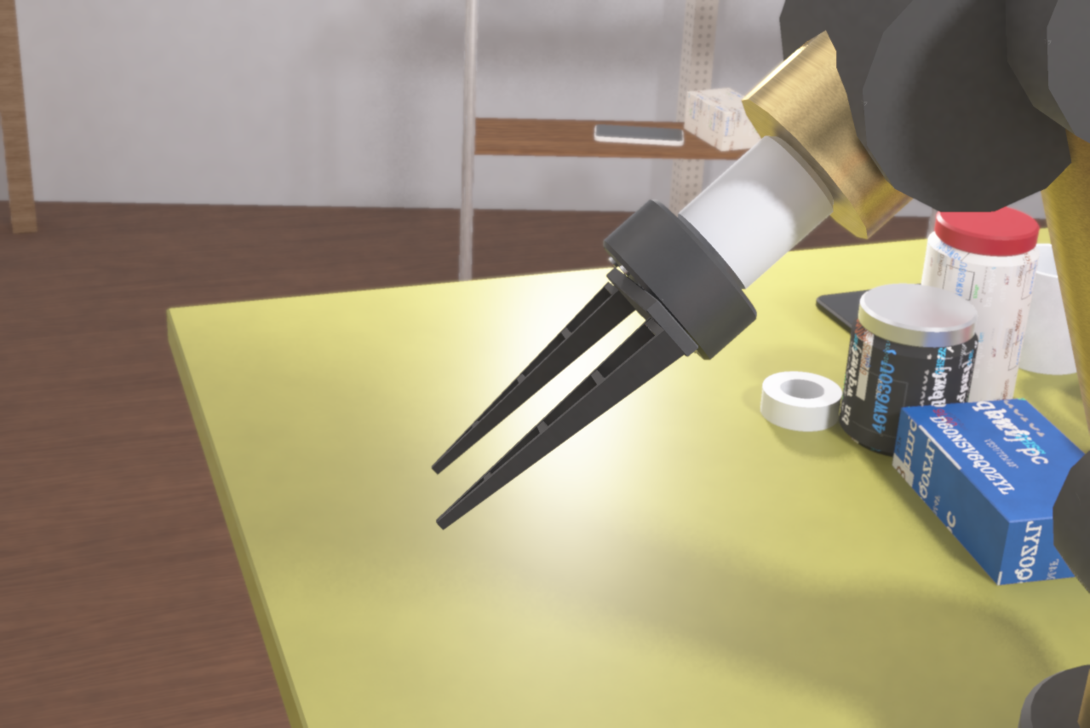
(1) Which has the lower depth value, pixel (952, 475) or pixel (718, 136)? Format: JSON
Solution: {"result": "pixel (952, 475)"}
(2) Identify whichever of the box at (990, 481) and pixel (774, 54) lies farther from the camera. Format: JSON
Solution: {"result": "pixel (774, 54)"}
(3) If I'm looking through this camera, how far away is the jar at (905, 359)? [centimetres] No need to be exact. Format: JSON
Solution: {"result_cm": 107}
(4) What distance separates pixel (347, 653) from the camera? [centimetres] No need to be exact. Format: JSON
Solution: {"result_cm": 88}
